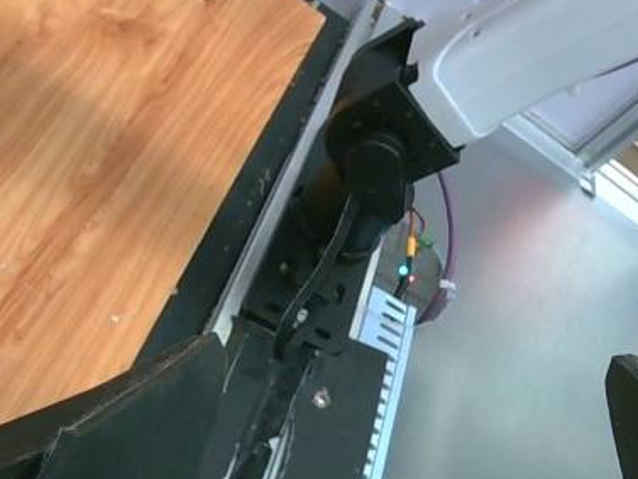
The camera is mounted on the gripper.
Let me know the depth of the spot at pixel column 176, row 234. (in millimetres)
420 millimetres

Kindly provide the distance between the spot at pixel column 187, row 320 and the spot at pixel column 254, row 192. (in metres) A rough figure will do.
0.11 metres

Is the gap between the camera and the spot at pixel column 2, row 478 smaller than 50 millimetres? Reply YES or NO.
NO

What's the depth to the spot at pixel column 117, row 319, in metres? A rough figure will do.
0.37 metres

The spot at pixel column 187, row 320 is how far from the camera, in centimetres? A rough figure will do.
40 centimetres

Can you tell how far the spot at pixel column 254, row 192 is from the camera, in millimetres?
474 millimetres

